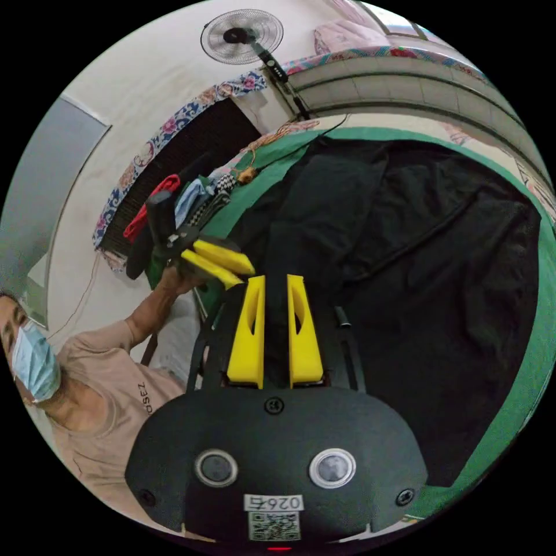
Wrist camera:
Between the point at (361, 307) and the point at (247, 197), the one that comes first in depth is the point at (361, 307).
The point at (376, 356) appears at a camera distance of 18.4 centimeters.
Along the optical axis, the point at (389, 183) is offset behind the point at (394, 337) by 6.7 centimeters.
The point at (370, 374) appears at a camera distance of 17.8 centimeters.
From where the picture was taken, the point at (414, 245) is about 19.4 centimeters away.
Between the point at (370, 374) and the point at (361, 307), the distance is 9.6 centimeters.
